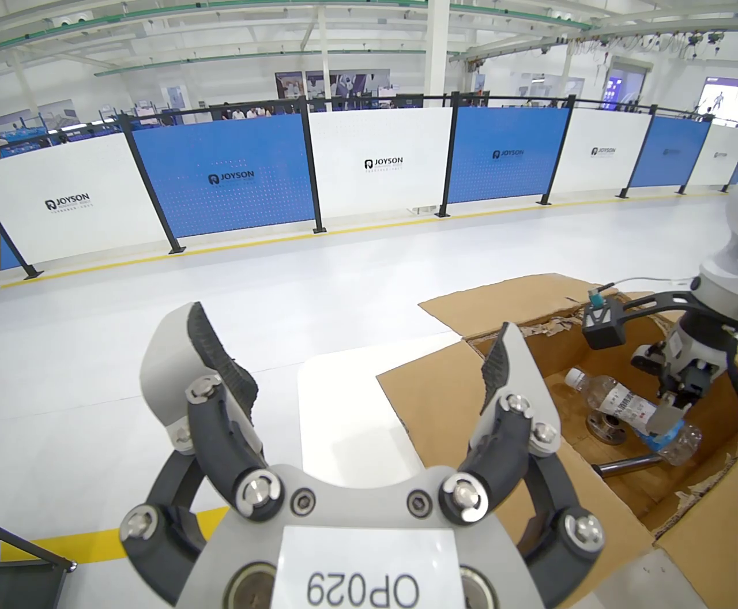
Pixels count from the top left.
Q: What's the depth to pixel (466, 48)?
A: Somewhere near 7.495 m.
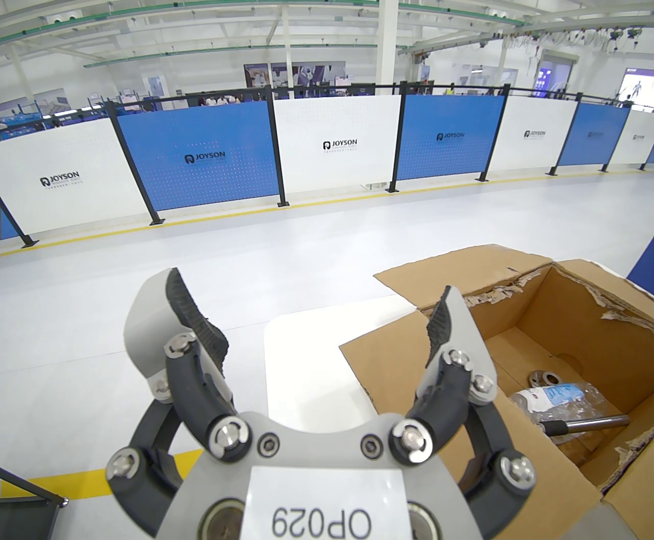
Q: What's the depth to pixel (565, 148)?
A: Somewhere near 3.511 m.
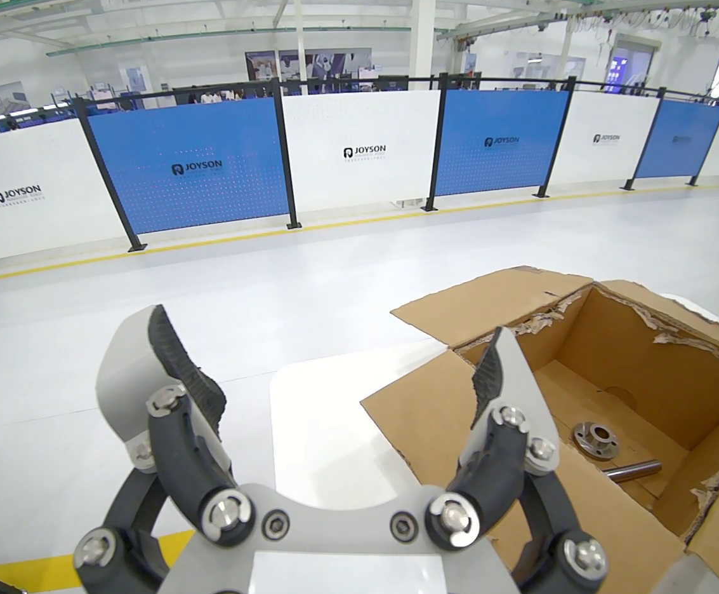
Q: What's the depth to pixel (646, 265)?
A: Somewhere near 2.341 m.
